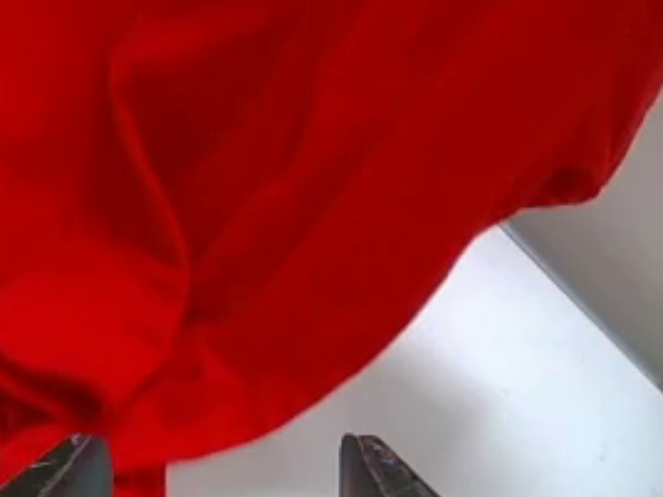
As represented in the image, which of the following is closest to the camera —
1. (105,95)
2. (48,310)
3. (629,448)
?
(48,310)

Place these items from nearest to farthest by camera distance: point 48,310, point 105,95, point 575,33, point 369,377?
point 575,33 → point 48,310 → point 105,95 → point 369,377

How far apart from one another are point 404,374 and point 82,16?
10.54 inches

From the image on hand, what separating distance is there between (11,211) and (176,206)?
0.264ft

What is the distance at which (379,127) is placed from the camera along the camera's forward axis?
16.50 inches

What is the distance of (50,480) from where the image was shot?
0.115m

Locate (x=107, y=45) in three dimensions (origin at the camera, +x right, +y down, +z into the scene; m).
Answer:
(-0.110, -0.099, 0.478)

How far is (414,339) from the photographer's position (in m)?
0.601

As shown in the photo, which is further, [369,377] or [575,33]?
[369,377]

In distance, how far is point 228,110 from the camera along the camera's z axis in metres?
0.475

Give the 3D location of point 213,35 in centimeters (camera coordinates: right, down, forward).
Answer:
(-5.6, -9.9, 46.2)

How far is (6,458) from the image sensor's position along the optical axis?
1.277 ft

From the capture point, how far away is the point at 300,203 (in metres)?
0.438

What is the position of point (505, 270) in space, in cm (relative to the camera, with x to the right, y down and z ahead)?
(12.5, 1.7, 71.3)

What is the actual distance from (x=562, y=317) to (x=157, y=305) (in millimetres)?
355

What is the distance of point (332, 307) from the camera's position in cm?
42.8

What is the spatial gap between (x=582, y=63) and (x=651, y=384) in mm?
395

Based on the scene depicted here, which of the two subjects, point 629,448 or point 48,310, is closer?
point 48,310

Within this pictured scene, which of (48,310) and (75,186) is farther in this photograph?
(75,186)

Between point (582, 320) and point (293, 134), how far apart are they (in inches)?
13.82

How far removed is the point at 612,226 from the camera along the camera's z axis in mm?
763

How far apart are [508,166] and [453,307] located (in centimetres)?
25.7

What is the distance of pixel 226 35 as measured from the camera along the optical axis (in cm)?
46.2
